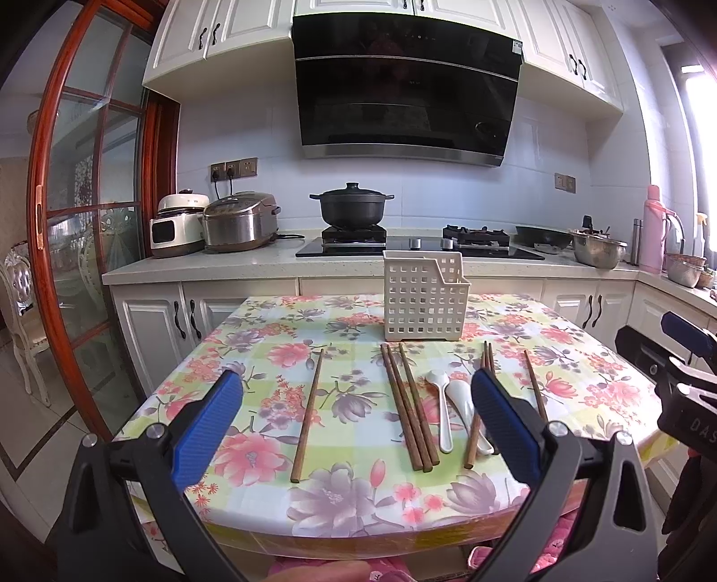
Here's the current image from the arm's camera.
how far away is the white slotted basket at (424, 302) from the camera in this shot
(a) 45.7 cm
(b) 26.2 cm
(a) 45.7 cm
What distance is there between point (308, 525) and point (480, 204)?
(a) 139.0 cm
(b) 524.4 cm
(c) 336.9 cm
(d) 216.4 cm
(a) 139.0 cm
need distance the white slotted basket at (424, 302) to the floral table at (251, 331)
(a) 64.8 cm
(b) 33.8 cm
(b) 33.8 cm
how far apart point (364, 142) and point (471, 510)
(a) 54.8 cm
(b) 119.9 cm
(b) 119.9 cm
